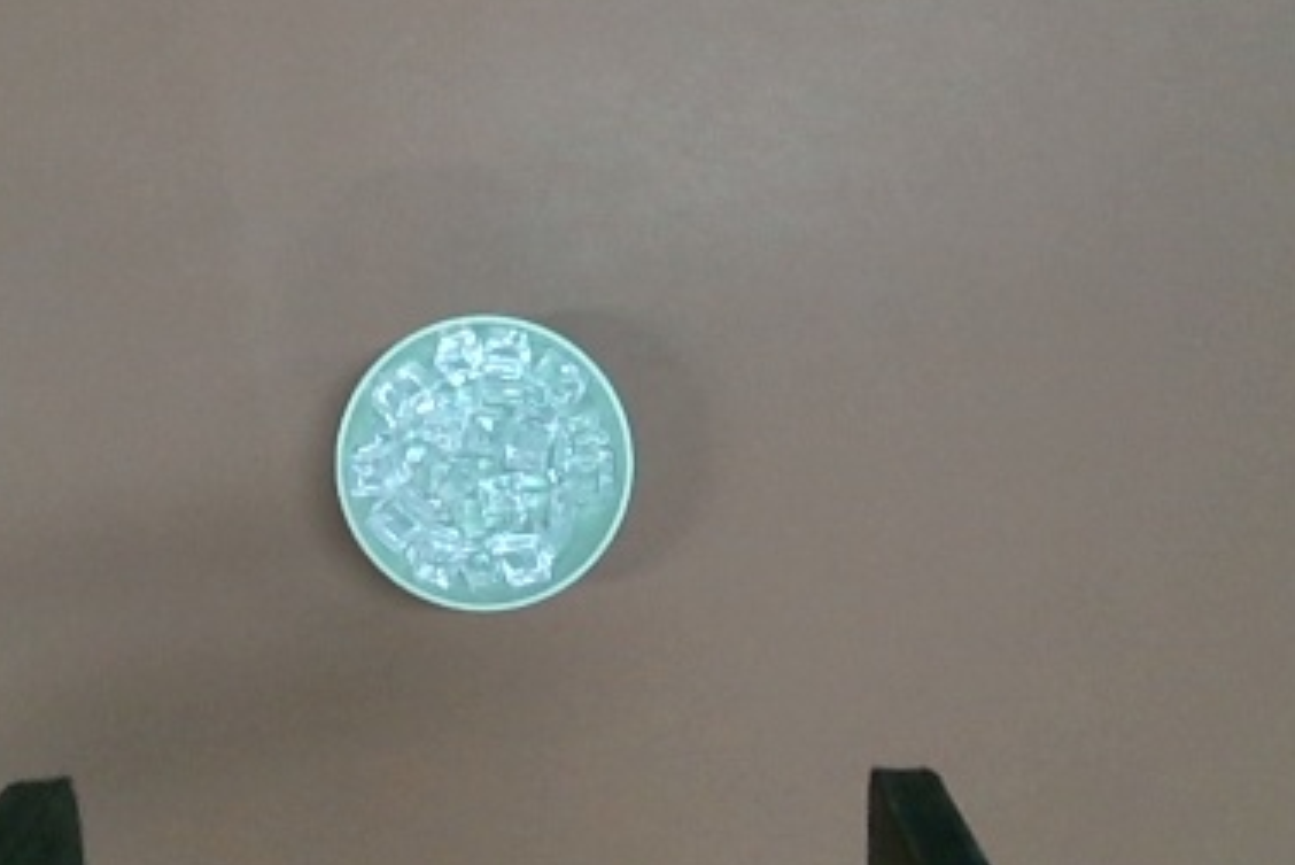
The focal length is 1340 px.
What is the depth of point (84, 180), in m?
0.644
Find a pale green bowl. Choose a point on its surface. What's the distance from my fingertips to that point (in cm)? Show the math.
Where the fingertips would meet: at (477, 797), depth ≈ 16.4 cm
Pale green bowl: at (594, 532), depth ≈ 61.1 cm
Forward = object depth − fingertip depth = 61.1 − 16.4 = 44.7 cm
Right of the fingertips ≈ 2.4 cm
Down from the fingertips ≈ 4.1 cm
Straight-line distance = √(forward² + right² + down²) = √(44.7² + 2.4² + 4.1²) = 45.0 cm
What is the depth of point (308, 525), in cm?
65.2
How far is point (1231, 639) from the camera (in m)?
0.669
